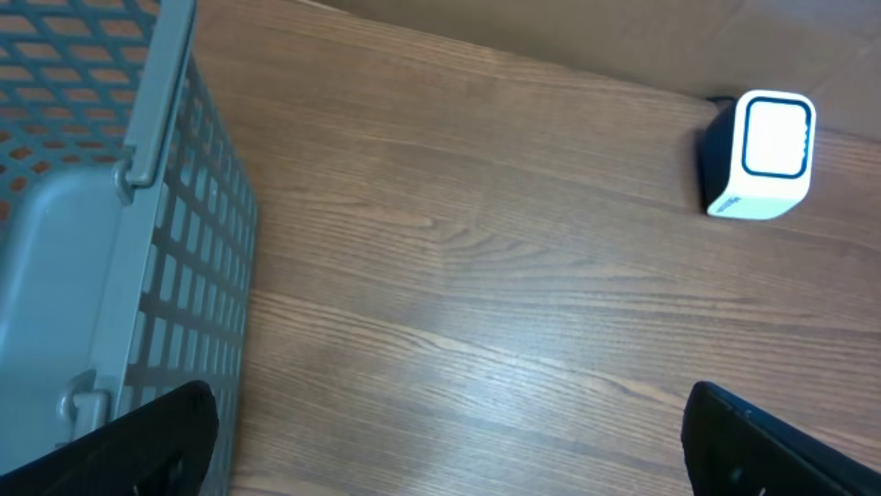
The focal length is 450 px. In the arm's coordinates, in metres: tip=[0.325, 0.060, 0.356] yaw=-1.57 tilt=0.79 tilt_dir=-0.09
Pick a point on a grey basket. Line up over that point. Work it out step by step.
Grey basket: pixel (130, 207)
Going straight down, the gripper lands at: (408, 405)
Error right in the image: about -0.138 m
Error up in the image: about 0.087 m
Image right, in the arm's axes = (cos(yaw), sin(yaw)) = (cos(-1.57), sin(-1.57)) = (0.001, -1.000)
Image up, in the arm's axes = (-sin(yaw), cos(yaw)) = (1.000, 0.001)
Move = error right * image right + error up * image up = -0.138 * (0.001, -1.000) + 0.087 * (1.000, 0.001) = (0.087, 0.138) m
Goal = tip + move = (0.325, 0.060) + (0.087, 0.138) = (0.412, 0.198) m
Length of the move = sqrt(0.087^2 + 0.138^2) = 0.163 m
Lined up before the move (within 0.02 m)? 0.163 >= 0.02, so no
